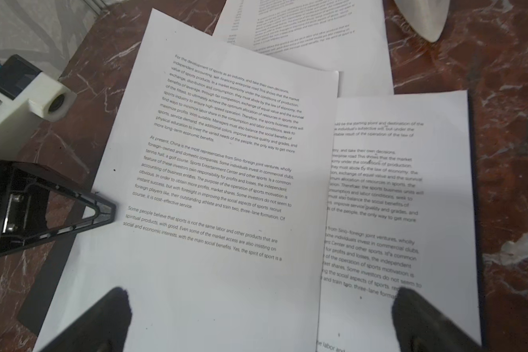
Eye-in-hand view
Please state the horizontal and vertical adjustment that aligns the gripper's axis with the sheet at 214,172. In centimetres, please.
3.9 cm to the left and 4.9 cm down

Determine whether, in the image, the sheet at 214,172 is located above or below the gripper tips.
Above

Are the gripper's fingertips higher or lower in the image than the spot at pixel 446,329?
Higher

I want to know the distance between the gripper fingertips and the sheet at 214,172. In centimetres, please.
Roughly 17.1 cm

